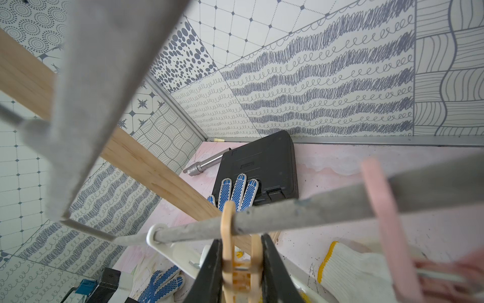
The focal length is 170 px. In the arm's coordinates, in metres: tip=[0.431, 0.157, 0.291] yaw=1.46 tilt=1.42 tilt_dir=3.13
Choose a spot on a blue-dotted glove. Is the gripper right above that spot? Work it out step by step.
Blue-dotted glove: at (242, 195)
Where the gripper would land: (240, 244)
Offset right in the picture ≈ -0.119 m
Offset up in the picture ≈ 0.227 m
Picture right, in the arm's axes = (cos(yaw), sin(yaw)) = (cos(1.46), sin(1.46)) = (0.111, 0.994)
Picture up, in the arm's axes = (-sin(yaw), cos(yaw)) = (-0.994, 0.111)
Move = offset right · picture right + offset up · picture up = -0.119 · (0.111, 0.994) + 0.227 · (-0.994, 0.111) = (-0.239, -0.093) m
New position = tip + move = (0.431, 0.157) + (-0.239, -0.093) = (0.192, 0.064) m
Distance to move = √((-0.239)² + (-0.093)²) = 0.256 m
Lined up (within 0.02 m)? 0.256 ≥ 0.02, so no
